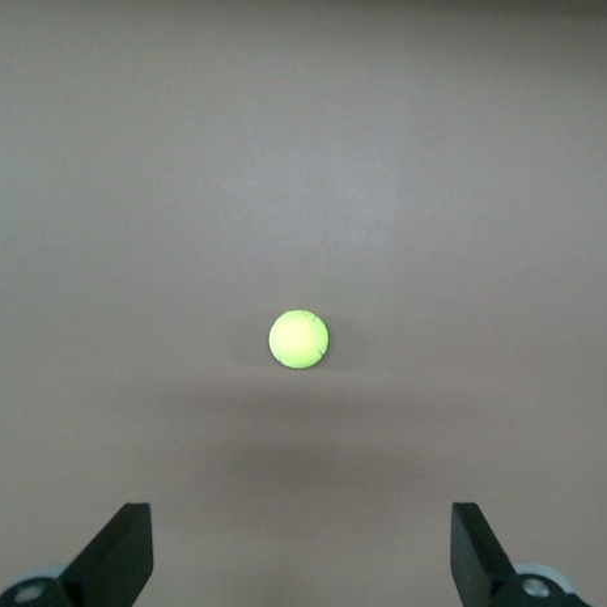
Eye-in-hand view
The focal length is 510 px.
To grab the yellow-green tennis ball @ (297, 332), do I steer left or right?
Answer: left
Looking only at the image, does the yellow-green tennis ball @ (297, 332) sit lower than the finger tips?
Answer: no
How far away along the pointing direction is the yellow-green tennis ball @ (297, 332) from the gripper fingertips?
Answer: roughly 39.4 cm
